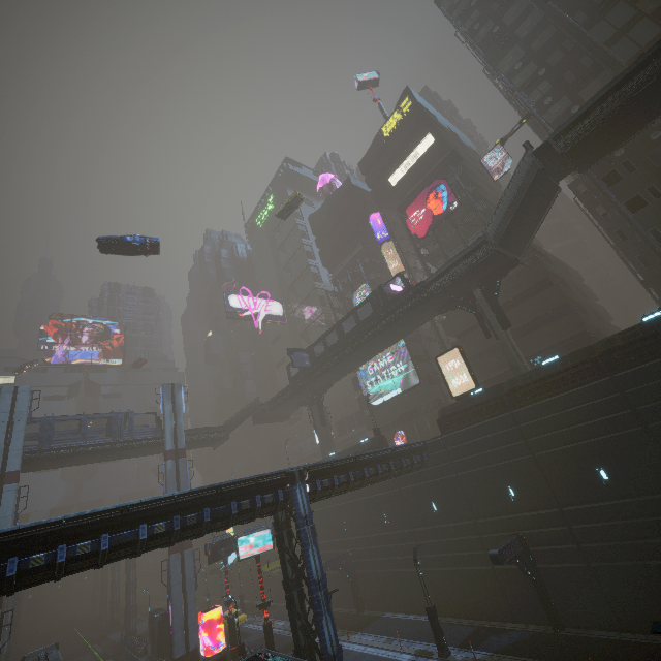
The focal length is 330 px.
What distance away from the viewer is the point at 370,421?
153ft

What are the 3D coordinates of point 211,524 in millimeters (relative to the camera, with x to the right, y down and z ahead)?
(-5713, 9274, 15828)

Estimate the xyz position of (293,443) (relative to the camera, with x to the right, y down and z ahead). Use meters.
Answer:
(-7.59, 23.42, 68.44)

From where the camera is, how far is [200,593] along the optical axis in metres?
61.9

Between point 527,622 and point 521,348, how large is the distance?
21056 mm

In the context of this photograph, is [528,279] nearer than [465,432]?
No

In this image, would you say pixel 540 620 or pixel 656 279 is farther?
pixel 656 279

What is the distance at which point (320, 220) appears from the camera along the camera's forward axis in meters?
59.9

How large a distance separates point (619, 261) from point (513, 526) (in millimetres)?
81577

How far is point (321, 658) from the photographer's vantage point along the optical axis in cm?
1587

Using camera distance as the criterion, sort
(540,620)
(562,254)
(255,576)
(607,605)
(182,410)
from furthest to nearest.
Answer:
(562,254) → (255,576) → (182,410) → (540,620) → (607,605)

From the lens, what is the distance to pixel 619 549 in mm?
17672

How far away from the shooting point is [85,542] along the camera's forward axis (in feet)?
42.1

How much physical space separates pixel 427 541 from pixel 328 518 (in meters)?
12.9

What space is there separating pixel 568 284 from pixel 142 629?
73538 millimetres

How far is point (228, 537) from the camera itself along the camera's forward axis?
1121 inches

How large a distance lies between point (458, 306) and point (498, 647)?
2349 cm

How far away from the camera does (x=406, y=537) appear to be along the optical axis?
28.0 meters

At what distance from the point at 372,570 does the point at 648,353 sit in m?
28.0

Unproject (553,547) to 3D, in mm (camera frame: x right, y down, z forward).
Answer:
(13458, 13146, 19984)

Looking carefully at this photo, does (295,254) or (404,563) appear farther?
(295,254)

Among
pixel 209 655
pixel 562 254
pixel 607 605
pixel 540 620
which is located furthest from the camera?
pixel 562 254

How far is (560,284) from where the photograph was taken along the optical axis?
33.4 metres
